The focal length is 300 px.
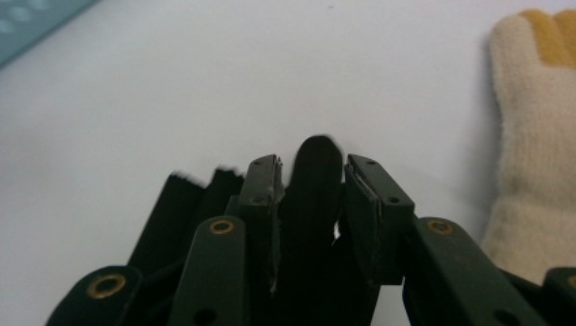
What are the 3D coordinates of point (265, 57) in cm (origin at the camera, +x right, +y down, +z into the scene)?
(-1.5, -7.4, 20.8)

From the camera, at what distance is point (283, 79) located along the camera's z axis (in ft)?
0.646

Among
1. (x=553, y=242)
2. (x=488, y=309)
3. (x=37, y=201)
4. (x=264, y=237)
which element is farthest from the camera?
(x=37, y=201)

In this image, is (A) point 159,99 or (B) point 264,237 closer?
(B) point 264,237

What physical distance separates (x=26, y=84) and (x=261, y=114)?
180 millimetres

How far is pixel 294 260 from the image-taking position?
0.110 metres

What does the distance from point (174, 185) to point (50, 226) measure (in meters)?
0.074

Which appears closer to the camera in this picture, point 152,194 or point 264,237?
point 264,237

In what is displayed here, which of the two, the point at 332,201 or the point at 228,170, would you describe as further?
the point at 228,170

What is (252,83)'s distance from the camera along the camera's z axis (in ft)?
0.649

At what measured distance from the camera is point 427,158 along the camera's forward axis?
0.530 feet

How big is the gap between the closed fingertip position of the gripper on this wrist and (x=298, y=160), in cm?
4.5

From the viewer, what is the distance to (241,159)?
17.2 cm

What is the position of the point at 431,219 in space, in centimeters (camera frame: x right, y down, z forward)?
(3.6, 1.4, 7.3)

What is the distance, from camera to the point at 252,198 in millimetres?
78

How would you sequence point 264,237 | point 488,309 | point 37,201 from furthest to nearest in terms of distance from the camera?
point 37,201 → point 264,237 → point 488,309

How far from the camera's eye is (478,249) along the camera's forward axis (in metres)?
0.062

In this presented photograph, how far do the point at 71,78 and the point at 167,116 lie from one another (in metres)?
0.090

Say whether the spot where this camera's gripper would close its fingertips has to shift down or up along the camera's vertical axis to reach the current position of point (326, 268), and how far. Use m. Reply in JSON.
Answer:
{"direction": "down", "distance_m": 0.033}

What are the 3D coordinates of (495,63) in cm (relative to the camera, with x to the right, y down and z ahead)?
(12.6, -6.0, 17.7)

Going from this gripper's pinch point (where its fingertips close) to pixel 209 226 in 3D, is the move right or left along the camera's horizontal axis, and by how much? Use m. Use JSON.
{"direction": "left", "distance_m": 0.027}

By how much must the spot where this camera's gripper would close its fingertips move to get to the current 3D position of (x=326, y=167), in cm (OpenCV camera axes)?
(1.1, -0.4, 3.5)

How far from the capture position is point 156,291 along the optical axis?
0.060 meters

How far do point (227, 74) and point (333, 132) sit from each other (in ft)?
0.283

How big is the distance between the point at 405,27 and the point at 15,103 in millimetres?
281

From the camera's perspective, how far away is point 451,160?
159 mm

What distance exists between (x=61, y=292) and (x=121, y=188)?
0.192ft
